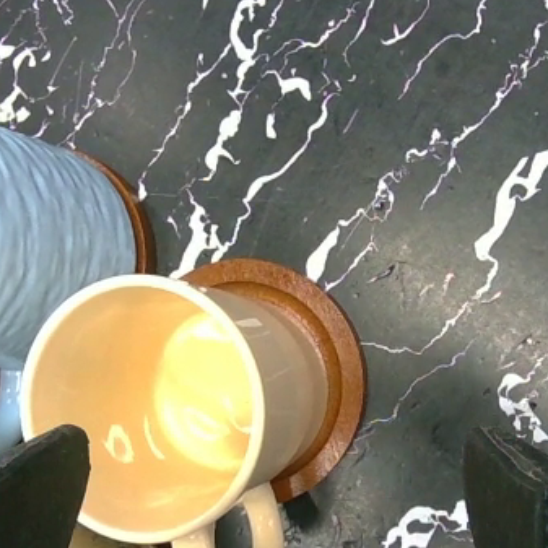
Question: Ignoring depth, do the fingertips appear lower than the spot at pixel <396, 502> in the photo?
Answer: No.

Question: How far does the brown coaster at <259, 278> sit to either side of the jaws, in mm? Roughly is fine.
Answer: 11 to the left

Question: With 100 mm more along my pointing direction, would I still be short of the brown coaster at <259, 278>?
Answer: Yes.

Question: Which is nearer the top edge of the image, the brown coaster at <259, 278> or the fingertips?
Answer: The brown coaster at <259, 278>.

